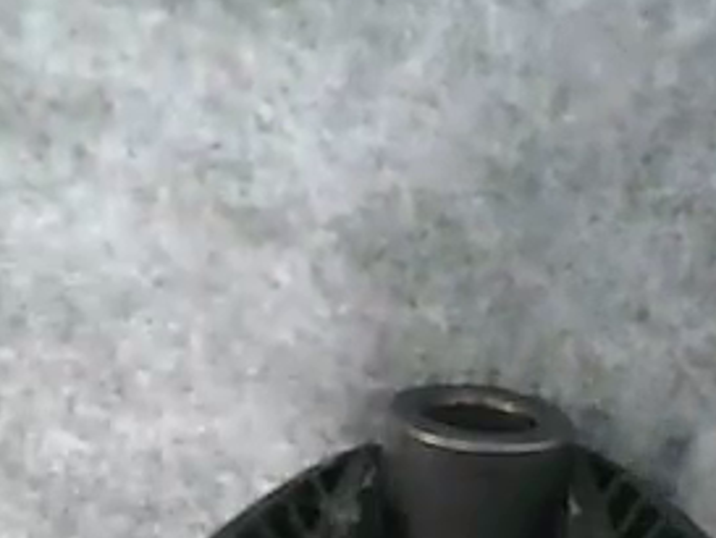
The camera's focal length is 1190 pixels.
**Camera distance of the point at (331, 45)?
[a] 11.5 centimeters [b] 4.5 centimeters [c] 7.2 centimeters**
a

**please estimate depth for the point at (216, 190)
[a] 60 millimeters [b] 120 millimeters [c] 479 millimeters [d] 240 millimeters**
b

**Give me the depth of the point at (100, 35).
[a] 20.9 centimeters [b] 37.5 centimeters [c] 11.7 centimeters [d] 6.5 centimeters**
c

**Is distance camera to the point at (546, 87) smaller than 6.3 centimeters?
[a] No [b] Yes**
a

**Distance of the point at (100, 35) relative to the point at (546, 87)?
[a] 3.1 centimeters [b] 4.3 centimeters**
b

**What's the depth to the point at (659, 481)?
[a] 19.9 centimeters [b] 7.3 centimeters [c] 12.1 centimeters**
c

